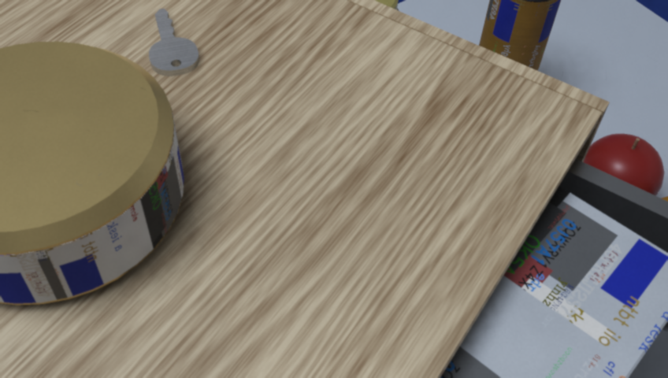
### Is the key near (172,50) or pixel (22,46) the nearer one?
Between the key near (172,50) and pixel (22,46), the one that comes first in depth is pixel (22,46).

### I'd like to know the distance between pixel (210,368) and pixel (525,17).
The distance of pixel (210,368) from pixel (525,17) is about 17.4 inches.

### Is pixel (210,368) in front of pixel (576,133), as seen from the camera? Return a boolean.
true

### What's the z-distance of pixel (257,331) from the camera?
The image puts pixel (257,331) at a depth of 8.8 inches.

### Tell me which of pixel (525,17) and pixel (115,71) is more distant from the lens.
Between pixel (525,17) and pixel (115,71), the more distant from the lens is pixel (525,17).

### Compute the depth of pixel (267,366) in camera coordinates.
The camera is separated from pixel (267,366) by 8.6 inches.

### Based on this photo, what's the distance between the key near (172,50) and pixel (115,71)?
Straight-line distance, the key near (172,50) to pixel (115,71): 2.3 inches.

